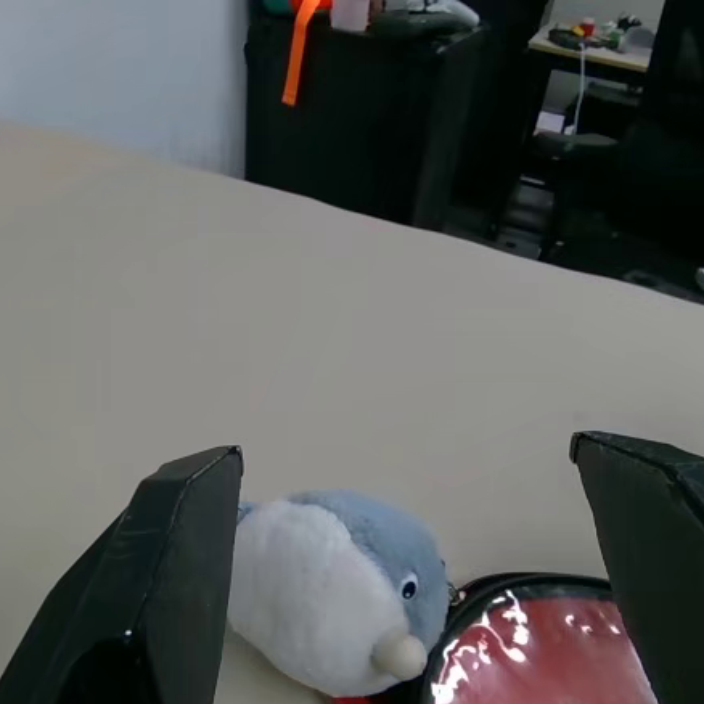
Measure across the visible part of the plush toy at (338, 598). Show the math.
True size ≈ 6.6 cm
Endpoints: (329, 695), (349, 491)
Size in the image = √((349 − 329)² + (695 − 491)²) = 205 px
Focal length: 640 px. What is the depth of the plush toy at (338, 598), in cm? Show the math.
Distance from the camera = focal length × true size / size in the image = 640 × 6.6 / 205 = 20.6 cm
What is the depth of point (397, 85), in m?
1.004
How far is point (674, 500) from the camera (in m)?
0.076
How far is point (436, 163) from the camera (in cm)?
115.5
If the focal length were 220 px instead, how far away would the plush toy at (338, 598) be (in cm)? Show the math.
Distance from the camera = focal length × true size / size in the image = 220 × 6.6 / 205 = 7.1 cm
